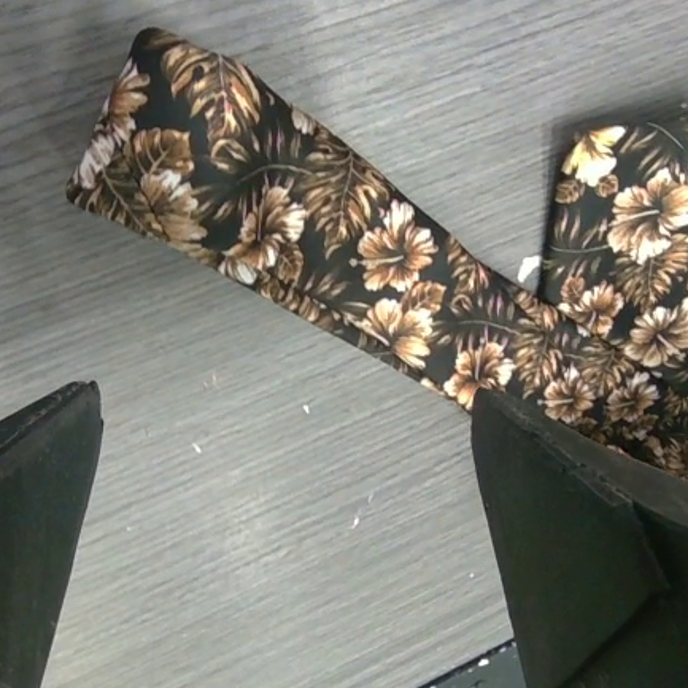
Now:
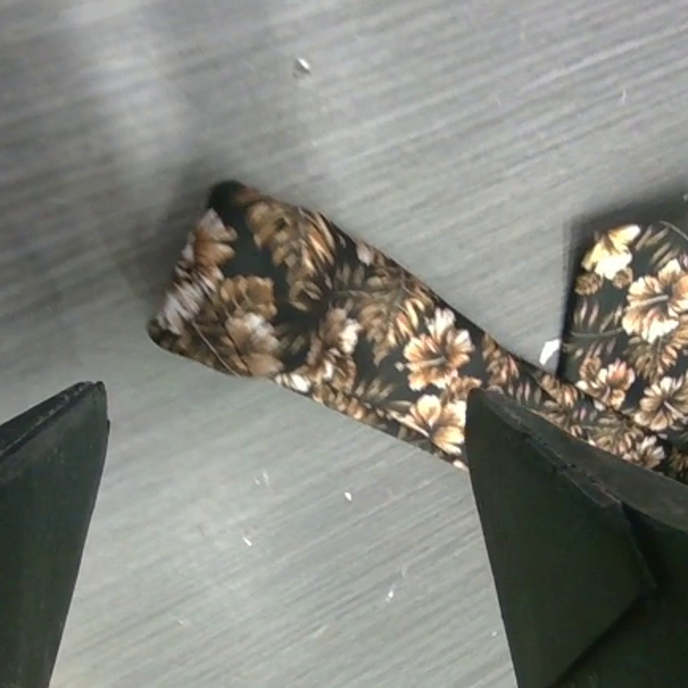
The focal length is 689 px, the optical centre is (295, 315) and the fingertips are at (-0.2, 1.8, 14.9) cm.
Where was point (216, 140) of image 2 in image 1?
out of view
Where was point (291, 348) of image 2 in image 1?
[215, 215]
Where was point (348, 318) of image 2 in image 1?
[292, 201]
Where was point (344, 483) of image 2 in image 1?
[301, 394]
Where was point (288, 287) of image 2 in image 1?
[208, 144]
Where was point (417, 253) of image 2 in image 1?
[376, 144]
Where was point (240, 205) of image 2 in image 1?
[155, 49]
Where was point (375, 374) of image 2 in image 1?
[327, 269]
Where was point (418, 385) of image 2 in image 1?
[375, 285]
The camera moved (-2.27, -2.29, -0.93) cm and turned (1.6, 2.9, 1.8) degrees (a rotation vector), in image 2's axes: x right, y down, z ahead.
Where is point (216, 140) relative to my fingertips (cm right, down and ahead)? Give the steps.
Same point in image 1: out of view, so can't triangulate
Depth by eye ≈ 15.3 cm
Right of the camera = (x - centre x) · depth / focal length = (216 - 295) · 15.3 / 689 = -1.8 cm
Down from the camera = (y - centre y) · depth / focal length = (140 - 315) · 15.3 / 689 = -3.9 cm
Offset = (right, down, depth) - fingertips = (-1.8, -3.9, 15.3) - (-0.2, 1.8, 14.9) = (-1.6, -5.7, 0.4) cm
Would the fingertips close on that exact spot? no
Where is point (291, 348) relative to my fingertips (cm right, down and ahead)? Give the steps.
Same point in image 1: (215, 215)
Lens distortion: small
Without the rotation = (215, 215) rotated by (-1.6, -2.9, -1.8) degrees = (177, 237)
Parallax in x = 177 - 291 = -114 px
Pixels from centre = 177 - 295 = -118 px
Depth = (focal length · move right - pixels from centre · move ahead) / parallax = (689 · (-2.27) - (-118) · (-0.93)) / (-114) = (-1564.03 - 109.74) / (-114) = -1673.77 / (-114) = 14.7 cm
Right of the camera = (x - centre x) · depth / focal length = (291 - 295) · 14.7 / 689 = -0.1 cm
Down from the camera = (y - centre y) · depth / focal length = (348 - 315) · 14.7 / 689 = 0.7 cm
Offset = (right, down, depth) - fingertips = (-0.1, 0.7, 14.7) - (-0.2, 1.8, 14.9) = (0.1, -1.1, -0.2) cm
Would the fingertips close on that exact spot? maybe
